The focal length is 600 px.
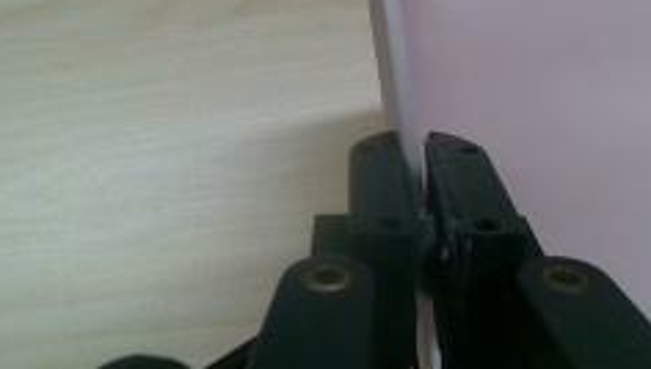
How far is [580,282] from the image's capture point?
0.073 m

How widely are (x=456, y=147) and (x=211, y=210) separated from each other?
0.478ft

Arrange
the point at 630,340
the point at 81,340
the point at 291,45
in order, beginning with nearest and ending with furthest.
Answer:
the point at 630,340
the point at 81,340
the point at 291,45

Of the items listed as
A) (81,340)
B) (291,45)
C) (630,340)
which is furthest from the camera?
(291,45)

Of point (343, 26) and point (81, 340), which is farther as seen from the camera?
point (343, 26)

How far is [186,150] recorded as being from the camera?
0.776ft

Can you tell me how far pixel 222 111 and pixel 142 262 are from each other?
0.214 ft

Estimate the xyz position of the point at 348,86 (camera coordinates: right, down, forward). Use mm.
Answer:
(10, -41, 248)

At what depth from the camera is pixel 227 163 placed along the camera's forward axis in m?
0.238

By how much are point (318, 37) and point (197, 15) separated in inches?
1.97

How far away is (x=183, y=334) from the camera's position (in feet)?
0.756

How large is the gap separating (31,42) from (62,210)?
66 mm

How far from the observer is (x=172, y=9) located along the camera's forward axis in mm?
241

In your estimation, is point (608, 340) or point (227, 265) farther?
point (227, 265)

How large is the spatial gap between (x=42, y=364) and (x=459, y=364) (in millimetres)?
188

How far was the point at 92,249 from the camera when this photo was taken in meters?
0.228

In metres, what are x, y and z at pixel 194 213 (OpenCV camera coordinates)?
(-0.050, 0.011, 0.235)

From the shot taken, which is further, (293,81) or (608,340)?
(293,81)

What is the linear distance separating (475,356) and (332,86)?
17.8 centimetres

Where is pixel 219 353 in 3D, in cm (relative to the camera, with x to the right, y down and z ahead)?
(-4.0, 6.3, 23.2)

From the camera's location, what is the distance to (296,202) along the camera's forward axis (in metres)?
0.241

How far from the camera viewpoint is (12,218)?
0.225m

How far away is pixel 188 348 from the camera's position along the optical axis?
230mm
